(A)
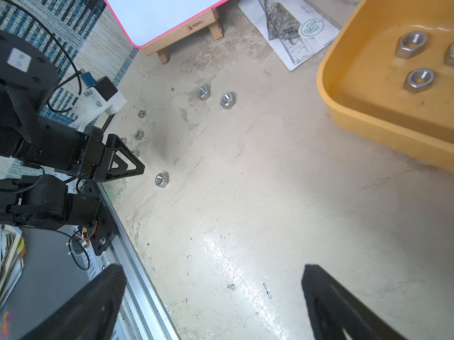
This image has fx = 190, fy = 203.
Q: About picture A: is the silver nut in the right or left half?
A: right
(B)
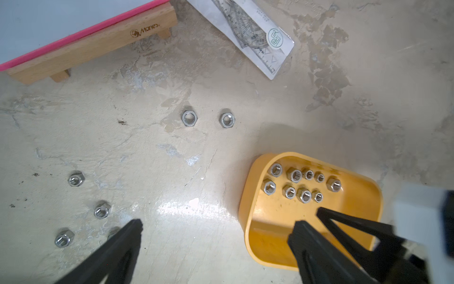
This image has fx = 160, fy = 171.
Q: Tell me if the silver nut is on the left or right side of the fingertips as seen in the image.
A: left
